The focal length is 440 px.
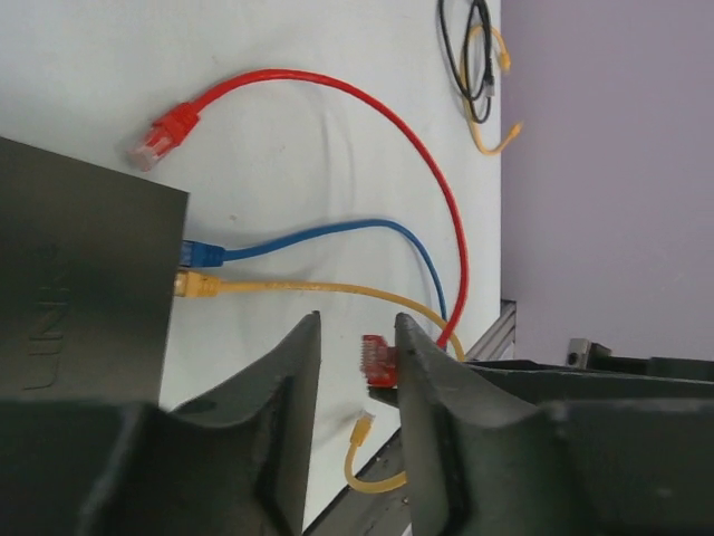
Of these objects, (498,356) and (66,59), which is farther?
(498,356)

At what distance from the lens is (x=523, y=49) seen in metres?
0.668

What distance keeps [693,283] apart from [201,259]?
0.706m

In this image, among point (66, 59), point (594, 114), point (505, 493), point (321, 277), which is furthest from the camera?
point (594, 114)

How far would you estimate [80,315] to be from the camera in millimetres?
168

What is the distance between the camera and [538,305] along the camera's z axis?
771 mm

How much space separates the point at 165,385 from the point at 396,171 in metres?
0.273

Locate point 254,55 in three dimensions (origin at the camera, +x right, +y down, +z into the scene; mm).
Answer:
(-63, -129, 258)

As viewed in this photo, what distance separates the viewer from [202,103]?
22.6 cm

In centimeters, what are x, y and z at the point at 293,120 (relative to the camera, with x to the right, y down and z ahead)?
(-4.5, -10.1, 29.1)

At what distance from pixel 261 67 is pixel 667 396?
0.260 m

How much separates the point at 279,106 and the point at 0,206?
172 millimetres

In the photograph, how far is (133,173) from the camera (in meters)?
0.205

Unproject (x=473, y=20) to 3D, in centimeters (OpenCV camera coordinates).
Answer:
(13.7, -30.4, 52.4)

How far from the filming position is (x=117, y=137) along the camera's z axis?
19.7 cm

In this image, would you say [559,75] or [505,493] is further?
[559,75]

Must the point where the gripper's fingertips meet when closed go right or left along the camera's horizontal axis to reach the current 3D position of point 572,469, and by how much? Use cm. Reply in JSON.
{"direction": "right", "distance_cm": 1.7}

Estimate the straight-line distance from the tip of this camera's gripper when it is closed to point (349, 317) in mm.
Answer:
215

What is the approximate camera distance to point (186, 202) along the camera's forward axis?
0.202 metres

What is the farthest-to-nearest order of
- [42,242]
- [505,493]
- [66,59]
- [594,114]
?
[594,114] → [66,59] → [42,242] → [505,493]

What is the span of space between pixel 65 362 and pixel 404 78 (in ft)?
1.170

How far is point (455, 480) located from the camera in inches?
2.26

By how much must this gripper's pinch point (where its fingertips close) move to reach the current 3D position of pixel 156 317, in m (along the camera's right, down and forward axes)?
(-0.090, 0.003, 0.046)

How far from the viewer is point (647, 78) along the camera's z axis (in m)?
0.601

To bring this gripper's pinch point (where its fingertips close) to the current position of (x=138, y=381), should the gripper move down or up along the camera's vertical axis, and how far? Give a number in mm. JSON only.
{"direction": "down", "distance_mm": 31}

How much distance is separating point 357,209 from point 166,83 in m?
0.178

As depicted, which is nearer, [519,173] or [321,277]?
[321,277]
